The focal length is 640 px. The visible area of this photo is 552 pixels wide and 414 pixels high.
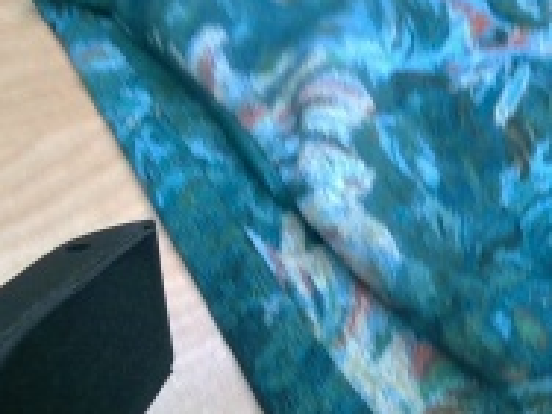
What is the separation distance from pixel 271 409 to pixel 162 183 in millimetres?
66

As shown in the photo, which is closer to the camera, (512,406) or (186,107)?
(512,406)

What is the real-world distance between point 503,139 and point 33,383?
0.14 metres

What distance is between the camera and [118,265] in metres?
0.08

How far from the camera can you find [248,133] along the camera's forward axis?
17.0 centimetres

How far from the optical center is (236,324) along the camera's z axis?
0.15 meters

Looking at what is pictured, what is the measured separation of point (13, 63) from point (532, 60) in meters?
0.15

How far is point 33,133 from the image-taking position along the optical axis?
0.19 meters

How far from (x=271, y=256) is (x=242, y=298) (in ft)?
0.04

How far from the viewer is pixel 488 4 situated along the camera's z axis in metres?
0.21

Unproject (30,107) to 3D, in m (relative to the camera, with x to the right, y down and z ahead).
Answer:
(-0.066, -0.028, 0.195)

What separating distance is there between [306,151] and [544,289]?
0.07 m

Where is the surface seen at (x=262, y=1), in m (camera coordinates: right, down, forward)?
(-0.003, -0.061, 0.195)

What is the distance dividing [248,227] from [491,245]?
0.198 ft

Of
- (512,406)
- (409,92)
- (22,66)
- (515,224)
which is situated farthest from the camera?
(22,66)

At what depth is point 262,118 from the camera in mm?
169

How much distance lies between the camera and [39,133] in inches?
7.45

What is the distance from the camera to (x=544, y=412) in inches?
5.15

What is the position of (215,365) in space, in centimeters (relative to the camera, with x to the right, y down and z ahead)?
(-1.2, 3.5, 14.7)

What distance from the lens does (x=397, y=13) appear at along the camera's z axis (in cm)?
20.4

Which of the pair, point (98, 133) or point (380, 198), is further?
point (98, 133)

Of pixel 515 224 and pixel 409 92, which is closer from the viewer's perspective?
pixel 515 224

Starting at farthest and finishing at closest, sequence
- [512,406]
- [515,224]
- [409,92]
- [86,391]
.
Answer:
[409,92] → [515,224] → [512,406] → [86,391]
